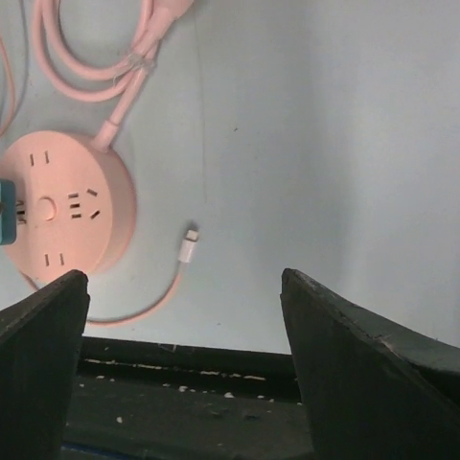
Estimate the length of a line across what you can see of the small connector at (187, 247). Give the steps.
Real span ~ 2.2 cm
Opposite edges: (182, 263), (194, 229)
Apparent span = sqrt((194 - 182)**2 + (263 - 229)**2) = 36 px
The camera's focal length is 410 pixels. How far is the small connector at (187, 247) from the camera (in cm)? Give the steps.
Depth = focal length * real span / apparent span = 410 * 2.2 / 36 = 25.1 cm
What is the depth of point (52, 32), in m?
0.277
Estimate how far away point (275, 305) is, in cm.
24.7
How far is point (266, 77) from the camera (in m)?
0.231
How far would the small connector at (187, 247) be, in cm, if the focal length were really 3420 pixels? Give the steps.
Depth = focal length * real span / apparent span = 3420 * 2.2 / 36 = 209.0 cm
